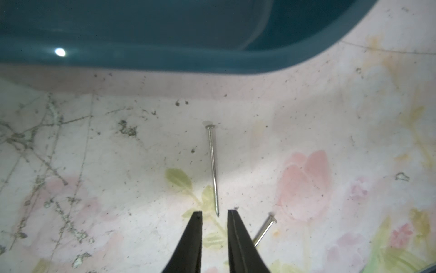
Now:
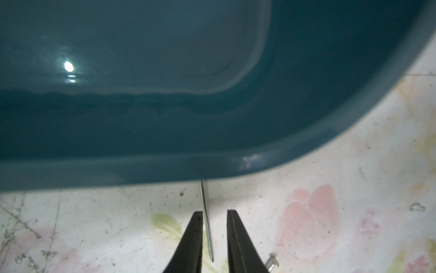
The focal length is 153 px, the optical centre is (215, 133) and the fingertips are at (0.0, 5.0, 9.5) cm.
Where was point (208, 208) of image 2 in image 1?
[216, 166]
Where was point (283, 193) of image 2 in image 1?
[282, 156]
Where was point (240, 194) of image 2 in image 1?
[244, 154]
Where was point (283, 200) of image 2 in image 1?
[282, 162]
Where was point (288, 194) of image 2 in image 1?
[287, 157]
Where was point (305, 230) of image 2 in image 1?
[301, 192]
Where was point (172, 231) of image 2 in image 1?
[182, 186]
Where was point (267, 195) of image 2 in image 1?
[268, 157]
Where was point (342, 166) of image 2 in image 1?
[335, 133]
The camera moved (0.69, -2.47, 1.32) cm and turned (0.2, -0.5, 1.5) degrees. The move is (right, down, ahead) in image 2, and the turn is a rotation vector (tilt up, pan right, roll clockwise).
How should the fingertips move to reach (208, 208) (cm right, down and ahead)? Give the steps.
Match in image 1: (216, 166)
Lens distortion: small
With the camera's turn undone = (216, 166) rotated by (-0.2, 0.5, -1.5) degrees = (218, 167)
Parallax in y = 167 - 208 = -41 px
Pixels from centre = 167 - 133 = 34 px
Depth = (focal length × move down - pixels from centre × move ahead) / parallax = (153 × (-2.47) - 34 × 1.32) / (-41) = (-377.91 - 44.88) / (-41) = -422.79 / (-41) = 10.3 cm
Right of the camera ≈ -0.5 cm
Down from the camera ≈ 4.7 cm
Offset = (right, down, depth) - fingertips = (-0.5, 4.7, 10.3) - (0.0, 5.0, 9.5) = (-0.5, -0.3, 0.8) cm
Is that point where the fingertips would close? maybe
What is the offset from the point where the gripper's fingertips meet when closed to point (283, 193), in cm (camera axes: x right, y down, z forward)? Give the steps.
Match in image 1: (282, 156)
Lens distortion: small
With the camera's turn undone = (282, 156) rotated by (-0.2, 0.5, -1.5) degrees = (284, 155)
Parallax in y = 155 - 193 = -38 px
Pixels from centre = 155 - 133 = 22 px
Depth = (focal length × move down - pixels from centre × move ahead) / parallax = (153 × (-2.47) - 22 × 1.32) / (-38) = (-377.91 - 29.04) / (-38) = -406.95 / (-38) = 10.7 cm
Right of the camera ≈ 4.7 cm
Down from the camera ≈ 3.9 cm
Offset = (right, down, depth) - fingertips = (4.7, 3.9, 10.7) - (0.0, 5.0, 9.5) = (4.7, -1.1, 1.2) cm
Is that point where the fingertips would close? no
